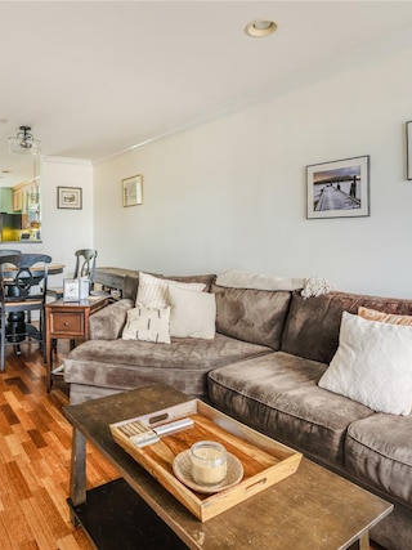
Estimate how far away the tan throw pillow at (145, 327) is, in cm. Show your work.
Edges: (122, 331), (169, 331)
Physical size ~ 33.4 cm
Apparent size = 169 - 122 = 47 px
Focal length ~ 390 px
Distance = focal length * physical size / apparent size = 390 * 33.4 / 47 = 277.1 cm
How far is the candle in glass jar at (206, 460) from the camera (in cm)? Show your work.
Edges: (208, 440), (208, 486)
Physical size ~ 12.4 cm
Apparent size = 486 - 440 = 46 px
Distance = focal length * physical size / apparent size = 390 * 12.4 / 46 = 105.1 cm
